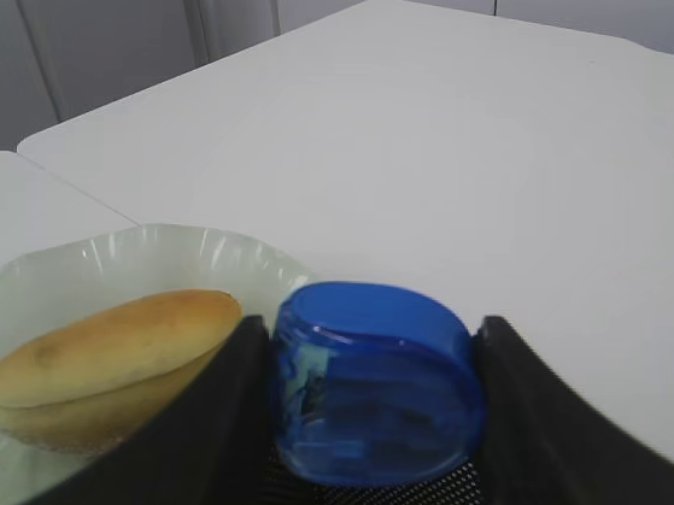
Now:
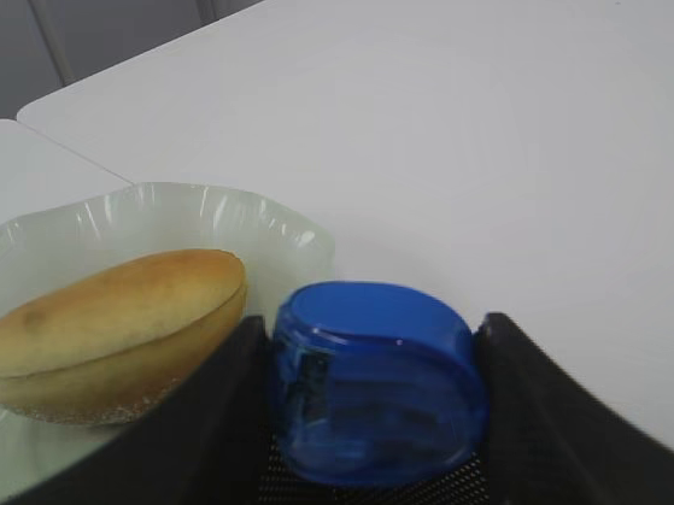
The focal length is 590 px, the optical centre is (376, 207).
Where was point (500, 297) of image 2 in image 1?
hidden
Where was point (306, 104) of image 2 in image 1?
[299, 148]
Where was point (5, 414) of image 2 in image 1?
[7, 442]
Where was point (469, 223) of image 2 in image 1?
[451, 270]
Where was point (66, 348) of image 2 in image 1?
[75, 381]
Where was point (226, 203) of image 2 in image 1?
[224, 245]
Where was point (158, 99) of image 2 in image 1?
[156, 138]
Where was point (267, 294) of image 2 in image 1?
hidden
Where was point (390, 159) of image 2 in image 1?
[377, 205]
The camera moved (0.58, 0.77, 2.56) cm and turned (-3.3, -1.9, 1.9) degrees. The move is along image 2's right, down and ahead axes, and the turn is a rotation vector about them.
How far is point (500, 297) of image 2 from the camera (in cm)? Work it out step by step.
In image 1: hidden, so can't triangulate
Depth ~ 32.7 cm
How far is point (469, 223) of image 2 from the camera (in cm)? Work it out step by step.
In image 1: (451, 270)
Lens distortion: small
With the camera's turn undone = (451, 270) rotated by (3.3, 1.9, -1.9) degrees = (472, 233)
Parallax in y = 233 - 223 = 10 px
Pixels from centre = 233 - 207 = 26 px
Depth = (focal length * move down - pixels from centre * move ahead) / parallax = (590 * 0.77 - 26 * 2.56) / 10 = (454.3 - 66.56) / 10 = 387.74 / 10 = 38.8 cm
